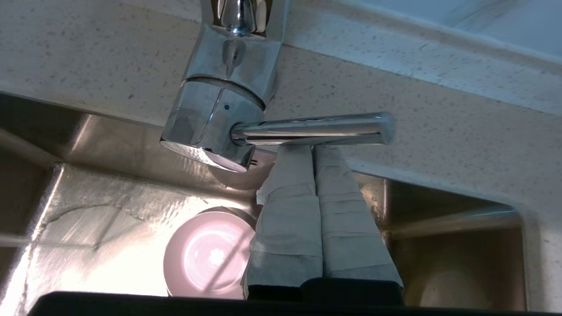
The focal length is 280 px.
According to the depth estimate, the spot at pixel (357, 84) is 235 millimeters from the camera.
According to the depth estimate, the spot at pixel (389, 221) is 383 millimeters from the camera.
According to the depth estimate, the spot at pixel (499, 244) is 254 millimeters from the camera.
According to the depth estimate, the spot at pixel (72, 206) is 375 millimeters from the camera.
